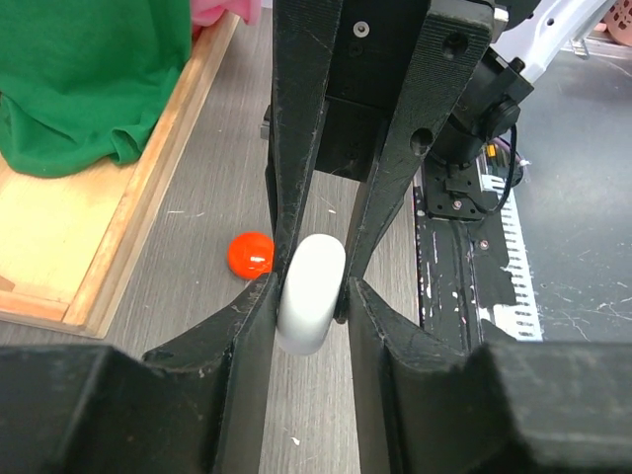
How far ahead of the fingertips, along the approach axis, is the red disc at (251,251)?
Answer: 151 millimeters
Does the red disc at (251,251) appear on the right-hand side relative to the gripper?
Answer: nope
